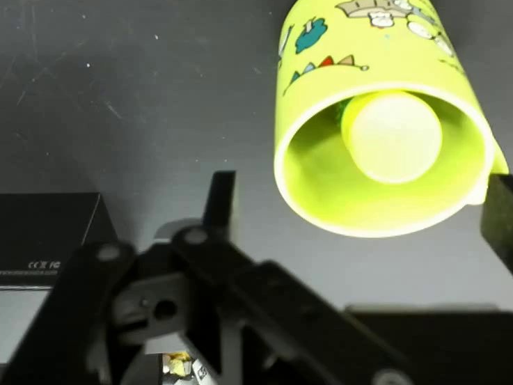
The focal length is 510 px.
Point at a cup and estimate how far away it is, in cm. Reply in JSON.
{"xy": [389, 154], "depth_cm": 17.4}
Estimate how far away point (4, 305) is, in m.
0.321
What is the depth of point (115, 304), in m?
0.097
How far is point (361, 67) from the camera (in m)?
0.188
